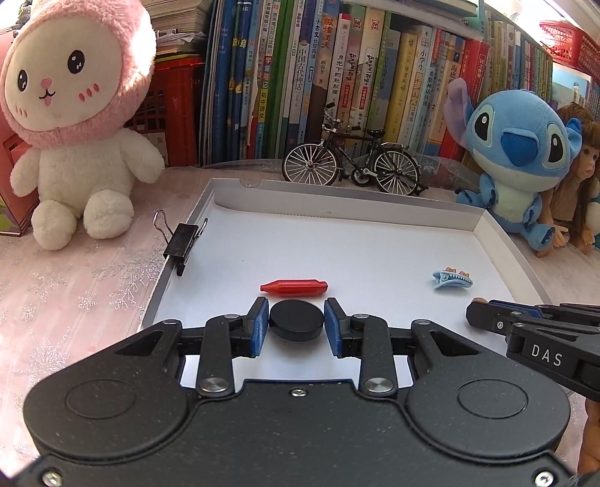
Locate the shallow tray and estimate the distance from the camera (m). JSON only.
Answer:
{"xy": [224, 194], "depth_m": 0.259}

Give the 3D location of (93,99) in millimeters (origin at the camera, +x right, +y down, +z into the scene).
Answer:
(-160, -107, 156)

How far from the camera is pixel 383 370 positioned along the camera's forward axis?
0.215 ft

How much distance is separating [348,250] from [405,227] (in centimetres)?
7.9

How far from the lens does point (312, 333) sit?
156 millimetres

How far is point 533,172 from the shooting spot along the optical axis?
228 mm

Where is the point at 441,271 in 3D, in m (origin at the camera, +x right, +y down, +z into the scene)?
(0.119, 0.030, 0.210)

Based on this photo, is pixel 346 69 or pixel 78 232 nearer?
pixel 78 232

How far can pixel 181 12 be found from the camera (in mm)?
197

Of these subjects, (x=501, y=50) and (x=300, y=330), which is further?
(x=501, y=50)

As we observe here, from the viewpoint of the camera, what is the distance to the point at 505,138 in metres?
0.232

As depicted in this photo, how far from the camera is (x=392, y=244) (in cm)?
25.0

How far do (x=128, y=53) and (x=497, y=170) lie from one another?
1.282ft

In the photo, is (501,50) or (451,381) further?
(501,50)

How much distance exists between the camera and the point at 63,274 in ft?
0.558

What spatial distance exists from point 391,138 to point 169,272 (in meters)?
0.353

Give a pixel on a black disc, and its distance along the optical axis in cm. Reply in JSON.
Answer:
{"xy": [296, 321], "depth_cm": 16.1}

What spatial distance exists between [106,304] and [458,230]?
34.5 centimetres

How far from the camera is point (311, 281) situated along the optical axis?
19.0 centimetres
